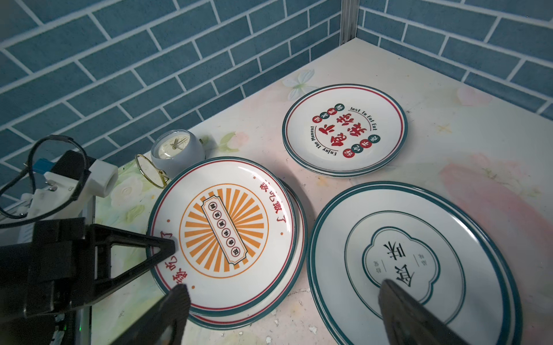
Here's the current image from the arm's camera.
Looking at the racked plate at 225,212, you'd find the gripper off to the right in this shot.
If the racked plate at 225,212 were picked up and set down at the white teal-rimmed emblem plate at 390,231, it would have traveled across the image to the right.
